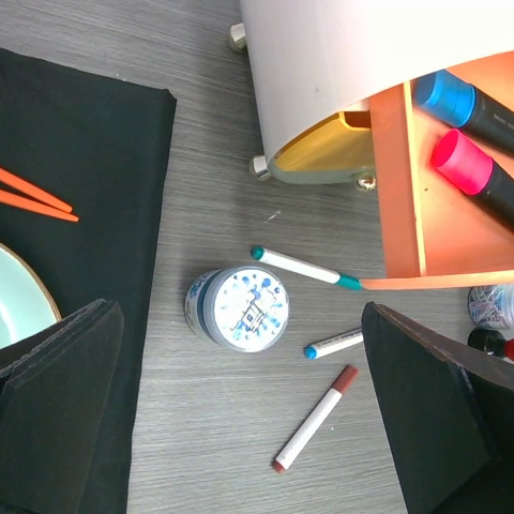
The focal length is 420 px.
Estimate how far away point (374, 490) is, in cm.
42.4
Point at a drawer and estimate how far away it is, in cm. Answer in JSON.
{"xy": [440, 241], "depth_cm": 24.8}
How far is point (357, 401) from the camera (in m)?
0.42
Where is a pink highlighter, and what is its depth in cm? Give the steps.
Pixel: (467, 166)
Edges: (478, 205), (506, 172)
Apparent size = √((506 - 478)² + (205 - 172)²) = 43 px
True size ≈ 2.5 cm
Distance from the camera = focal length · true size / apparent size = 420 · 2.5 / 43 = 24.4 cm
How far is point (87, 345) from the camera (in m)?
0.12
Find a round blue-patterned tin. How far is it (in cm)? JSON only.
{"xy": [236, 305], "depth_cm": 30.4}
